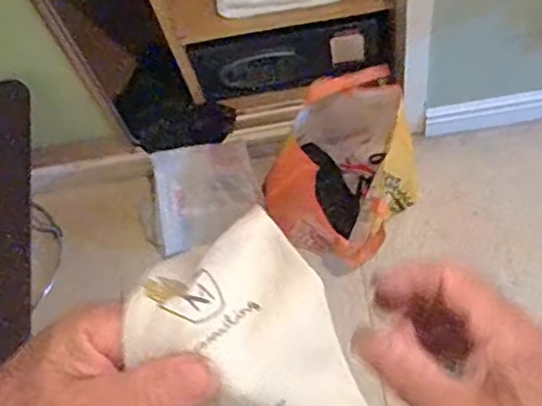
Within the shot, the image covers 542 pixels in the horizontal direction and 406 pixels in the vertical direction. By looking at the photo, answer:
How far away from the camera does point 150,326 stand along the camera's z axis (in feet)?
1.017

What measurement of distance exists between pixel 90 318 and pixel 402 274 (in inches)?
6.59

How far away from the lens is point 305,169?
54.02 inches

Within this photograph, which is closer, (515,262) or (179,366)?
(179,366)

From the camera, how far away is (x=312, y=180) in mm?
1362

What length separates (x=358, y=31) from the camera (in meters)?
1.444

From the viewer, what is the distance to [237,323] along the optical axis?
0.320 meters

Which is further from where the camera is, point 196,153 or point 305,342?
point 196,153

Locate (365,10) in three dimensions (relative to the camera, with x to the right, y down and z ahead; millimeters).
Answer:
(199, -407, 1385)

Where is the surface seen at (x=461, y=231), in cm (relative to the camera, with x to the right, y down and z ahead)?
(42.8, 6.3, 151.5)

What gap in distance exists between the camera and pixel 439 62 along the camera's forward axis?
1358mm

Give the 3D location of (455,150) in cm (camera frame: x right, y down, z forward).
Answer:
(42.7, -12.2, 154.4)

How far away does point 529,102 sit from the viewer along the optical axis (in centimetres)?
146.8

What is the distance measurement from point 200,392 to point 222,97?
126.7cm

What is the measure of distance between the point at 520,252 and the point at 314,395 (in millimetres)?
1246

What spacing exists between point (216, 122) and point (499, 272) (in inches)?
28.04

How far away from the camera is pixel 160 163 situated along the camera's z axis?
57.89 inches

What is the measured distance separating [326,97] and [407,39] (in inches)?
7.78

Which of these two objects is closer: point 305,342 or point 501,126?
point 305,342

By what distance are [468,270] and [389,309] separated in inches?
44.66

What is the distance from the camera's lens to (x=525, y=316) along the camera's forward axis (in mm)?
337
